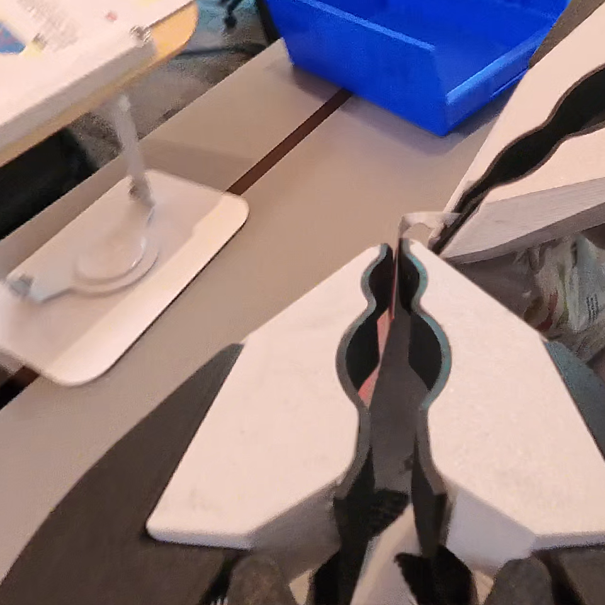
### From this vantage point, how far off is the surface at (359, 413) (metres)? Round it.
The camera is 0.08 metres from the surface at (359, 413).

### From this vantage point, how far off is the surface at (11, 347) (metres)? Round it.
The camera is 0.47 metres from the surface at (11, 347).

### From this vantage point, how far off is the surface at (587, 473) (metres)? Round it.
The camera is 0.06 metres from the surface at (587, 473).

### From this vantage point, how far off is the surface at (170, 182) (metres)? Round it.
The camera is 0.57 metres from the surface at (170, 182).

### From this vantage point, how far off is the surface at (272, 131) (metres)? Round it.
The camera is 0.59 metres from the surface at (272, 131).

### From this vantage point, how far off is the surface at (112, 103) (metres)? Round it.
The camera is 0.43 metres from the surface at (112, 103).

